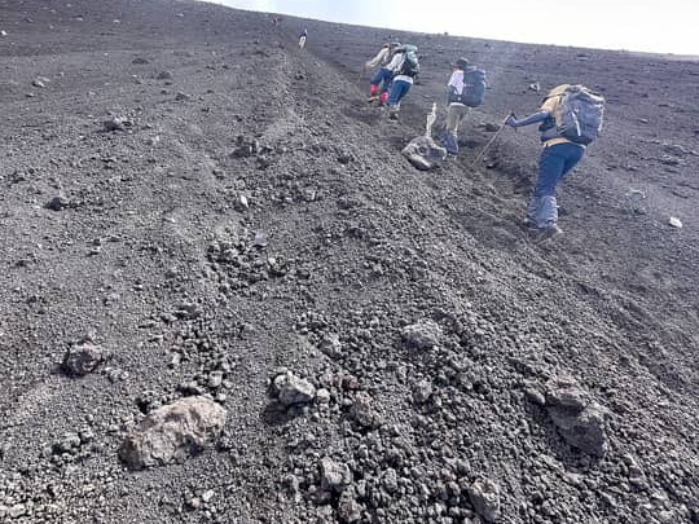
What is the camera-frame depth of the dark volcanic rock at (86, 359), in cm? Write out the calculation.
Edges: (63, 359), (104, 359)
Actual size across the line of sight ≈ 30.6 cm
Apparent size = 104 - 63 = 41 px
Focal length ≈ 380 px
Depth = focal length × actual size / apparent size = 380 × 30.6 / 41 = 283.6 cm
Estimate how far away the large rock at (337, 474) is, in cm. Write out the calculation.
Edges: (335, 460), (335, 491)
Actual size across the line of sight ≈ 19.2 cm
Apparent size = 491 - 460 = 31 px
Depth = focal length × actual size / apparent size = 380 × 19.2 / 31 = 235.4 cm
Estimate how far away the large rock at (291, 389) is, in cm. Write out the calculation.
Edges: (271, 389), (316, 389)
Actual size across the line of sight ≈ 32.4 cm
Apparent size = 316 - 271 = 45 px
Depth = focal length × actual size / apparent size = 380 × 32.4 / 45 = 273.6 cm
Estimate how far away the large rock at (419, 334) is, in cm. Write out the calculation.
Edges: (400, 334), (442, 334)
Actual size across the line of sight ≈ 35.6 cm
Apparent size = 442 - 400 = 42 px
Depth = focal length × actual size / apparent size = 380 × 35.6 / 42 = 322.1 cm
